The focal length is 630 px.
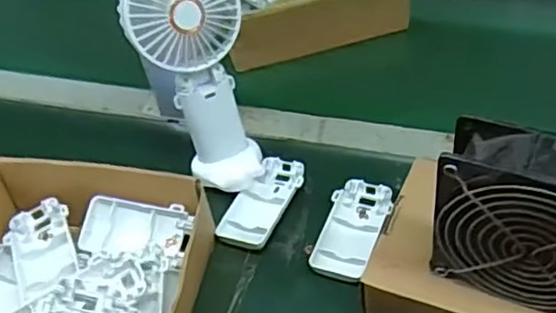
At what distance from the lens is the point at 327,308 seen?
1.550ft

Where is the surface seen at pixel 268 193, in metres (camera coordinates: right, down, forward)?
(-0.007, 0.033, 0.555)

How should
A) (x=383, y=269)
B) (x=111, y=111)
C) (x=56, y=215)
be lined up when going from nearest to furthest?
(x=383, y=269) < (x=56, y=215) < (x=111, y=111)

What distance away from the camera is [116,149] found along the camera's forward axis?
63.2 centimetres

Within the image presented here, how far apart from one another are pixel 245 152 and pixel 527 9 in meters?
0.444

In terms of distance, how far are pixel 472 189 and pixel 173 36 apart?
267 millimetres

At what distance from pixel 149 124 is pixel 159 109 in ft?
0.060

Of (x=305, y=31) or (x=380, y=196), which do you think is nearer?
(x=380, y=196)

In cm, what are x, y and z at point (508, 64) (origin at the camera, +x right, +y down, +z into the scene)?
(30.1, -12.0, 80.5)

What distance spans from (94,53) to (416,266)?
622 mm

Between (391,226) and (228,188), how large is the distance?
158 mm

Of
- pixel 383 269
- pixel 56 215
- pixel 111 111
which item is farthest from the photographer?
pixel 111 111

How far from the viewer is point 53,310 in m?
0.394

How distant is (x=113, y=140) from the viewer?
25.16 inches

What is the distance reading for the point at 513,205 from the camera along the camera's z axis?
13.67 inches

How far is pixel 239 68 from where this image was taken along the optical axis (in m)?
0.691

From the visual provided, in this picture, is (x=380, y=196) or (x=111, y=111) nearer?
(x=380, y=196)

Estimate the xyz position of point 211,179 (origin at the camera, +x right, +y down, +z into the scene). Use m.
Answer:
(-0.056, 0.021, 0.560)

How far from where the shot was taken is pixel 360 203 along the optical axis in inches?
21.27

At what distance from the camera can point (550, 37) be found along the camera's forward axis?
2.538 feet

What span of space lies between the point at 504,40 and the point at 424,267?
1.549ft

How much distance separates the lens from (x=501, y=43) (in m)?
0.806
